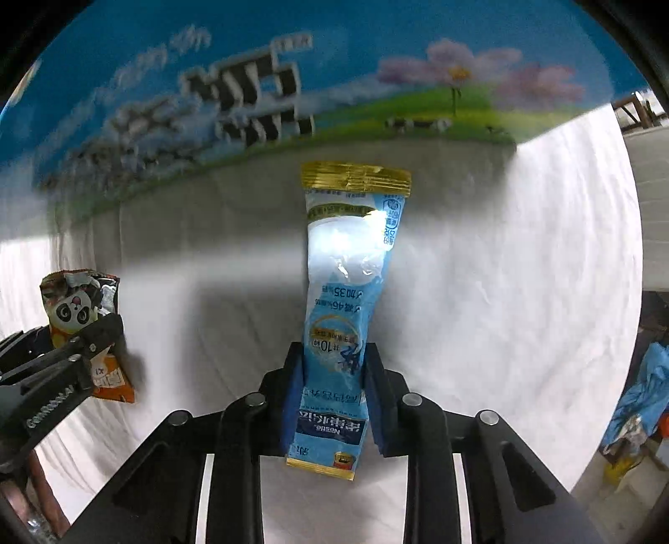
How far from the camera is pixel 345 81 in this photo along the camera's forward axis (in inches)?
2.52

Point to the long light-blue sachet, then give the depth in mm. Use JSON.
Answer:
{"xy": [347, 301], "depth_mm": 110}

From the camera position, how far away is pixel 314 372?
0.113 metres

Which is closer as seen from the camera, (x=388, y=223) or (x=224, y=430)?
(x=224, y=430)

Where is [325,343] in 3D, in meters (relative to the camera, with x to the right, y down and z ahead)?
(-0.004, 0.027, 0.111)

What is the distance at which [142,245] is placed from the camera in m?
0.132

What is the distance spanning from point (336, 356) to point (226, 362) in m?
0.071

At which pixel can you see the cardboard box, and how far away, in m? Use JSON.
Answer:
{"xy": [251, 84], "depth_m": 0.059}

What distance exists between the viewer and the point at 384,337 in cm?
12.9

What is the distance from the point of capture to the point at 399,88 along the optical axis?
6.8 centimetres

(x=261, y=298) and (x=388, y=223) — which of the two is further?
(x=261, y=298)

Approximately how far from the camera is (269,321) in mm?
132

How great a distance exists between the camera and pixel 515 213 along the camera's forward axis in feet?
0.378

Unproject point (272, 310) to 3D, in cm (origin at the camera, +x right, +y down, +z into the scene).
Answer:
(-3.2, 1.4, 13.1)

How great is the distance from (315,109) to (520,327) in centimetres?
15.6

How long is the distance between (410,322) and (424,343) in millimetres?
15

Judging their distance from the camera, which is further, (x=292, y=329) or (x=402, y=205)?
(x=292, y=329)

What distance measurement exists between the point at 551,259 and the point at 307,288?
149 mm

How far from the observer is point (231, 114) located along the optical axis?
0.243ft
